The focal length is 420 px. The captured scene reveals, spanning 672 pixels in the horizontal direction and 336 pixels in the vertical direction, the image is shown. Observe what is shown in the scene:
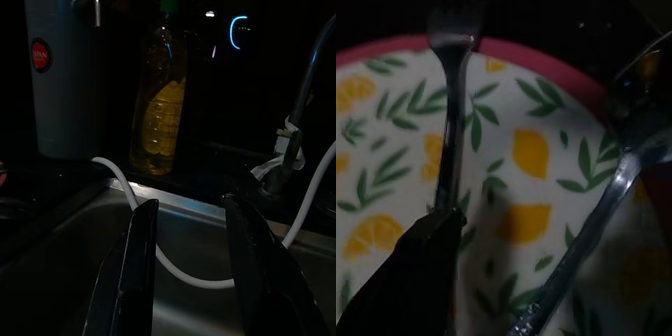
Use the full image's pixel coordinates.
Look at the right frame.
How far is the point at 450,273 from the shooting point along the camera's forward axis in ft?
0.34

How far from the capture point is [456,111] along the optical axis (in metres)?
0.15

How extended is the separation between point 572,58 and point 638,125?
6.6cm

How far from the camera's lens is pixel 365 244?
0.15m

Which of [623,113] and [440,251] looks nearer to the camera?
[440,251]

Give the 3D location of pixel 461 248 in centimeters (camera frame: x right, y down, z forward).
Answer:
(-1.4, 2.6, 13.6)

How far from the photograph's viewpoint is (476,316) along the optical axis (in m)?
0.13

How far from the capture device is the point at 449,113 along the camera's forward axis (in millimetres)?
155

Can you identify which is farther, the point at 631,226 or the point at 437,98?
the point at 437,98

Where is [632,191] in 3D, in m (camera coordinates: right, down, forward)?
(0.038, 0.007, 0.123)

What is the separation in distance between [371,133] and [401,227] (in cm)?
3.9

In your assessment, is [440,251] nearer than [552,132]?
Yes

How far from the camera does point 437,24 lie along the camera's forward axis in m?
0.19

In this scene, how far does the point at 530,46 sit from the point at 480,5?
0.101ft

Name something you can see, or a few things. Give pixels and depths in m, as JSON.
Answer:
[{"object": "fork", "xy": [454, 30], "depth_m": 0.185}]

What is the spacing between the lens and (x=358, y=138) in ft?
0.54

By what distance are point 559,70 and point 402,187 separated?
6.9 centimetres

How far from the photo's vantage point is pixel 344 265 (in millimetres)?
150
